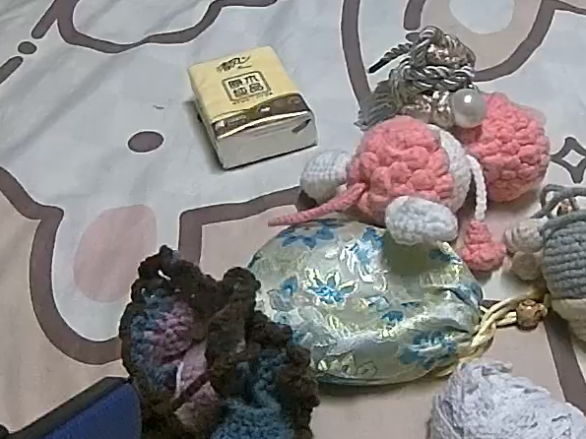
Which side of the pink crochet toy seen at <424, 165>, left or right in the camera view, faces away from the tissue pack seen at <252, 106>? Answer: right
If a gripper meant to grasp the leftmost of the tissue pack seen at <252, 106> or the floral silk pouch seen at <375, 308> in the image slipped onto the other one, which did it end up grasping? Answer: the floral silk pouch
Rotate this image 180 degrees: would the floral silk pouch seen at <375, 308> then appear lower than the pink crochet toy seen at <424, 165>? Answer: no
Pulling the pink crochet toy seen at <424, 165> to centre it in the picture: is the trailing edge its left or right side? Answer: right
